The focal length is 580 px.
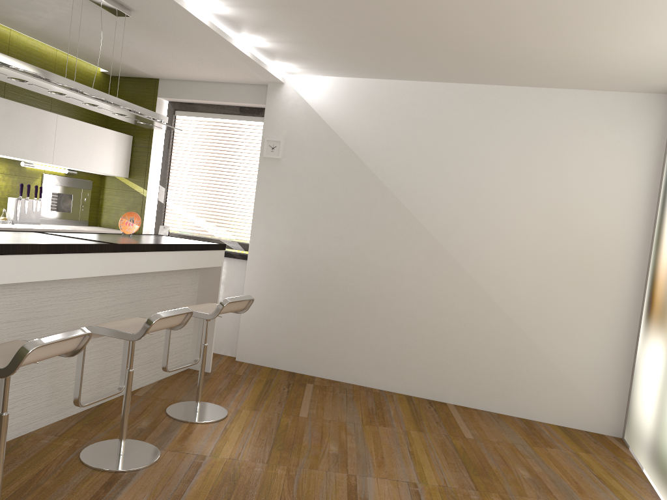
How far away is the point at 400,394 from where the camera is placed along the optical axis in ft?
16.8

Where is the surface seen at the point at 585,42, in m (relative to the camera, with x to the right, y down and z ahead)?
(1.59, -1.31, 3.64)

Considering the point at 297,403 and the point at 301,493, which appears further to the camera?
the point at 297,403

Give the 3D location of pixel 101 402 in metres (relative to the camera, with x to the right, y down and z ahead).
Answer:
(-1.60, 1.05, 3.98)

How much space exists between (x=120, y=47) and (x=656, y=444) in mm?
4976

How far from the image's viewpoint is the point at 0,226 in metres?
4.49

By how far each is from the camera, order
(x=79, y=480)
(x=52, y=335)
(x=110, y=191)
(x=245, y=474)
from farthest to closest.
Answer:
(x=110, y=191)
(x=245, y=474)
(x=79, y=480)
(x=52, y=335)

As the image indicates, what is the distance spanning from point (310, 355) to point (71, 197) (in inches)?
111

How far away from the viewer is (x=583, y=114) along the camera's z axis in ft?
15.4

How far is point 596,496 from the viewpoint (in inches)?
136

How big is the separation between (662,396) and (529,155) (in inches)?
82.8

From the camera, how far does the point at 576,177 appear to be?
471 cm

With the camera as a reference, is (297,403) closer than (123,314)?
No

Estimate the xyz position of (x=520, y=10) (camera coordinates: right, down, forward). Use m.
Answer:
(1.06, -1.36, 3.28)

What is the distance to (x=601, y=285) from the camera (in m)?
4.67

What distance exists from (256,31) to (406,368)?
304cm

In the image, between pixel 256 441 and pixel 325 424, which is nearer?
pixel 256 441

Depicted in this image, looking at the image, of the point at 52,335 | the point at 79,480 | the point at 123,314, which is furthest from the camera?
the point at 123,314

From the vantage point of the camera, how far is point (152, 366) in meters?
4.54

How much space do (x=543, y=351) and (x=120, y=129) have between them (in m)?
4.65

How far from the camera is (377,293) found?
5174 millimetres

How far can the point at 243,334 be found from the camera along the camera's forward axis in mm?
5534

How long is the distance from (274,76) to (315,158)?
813mm
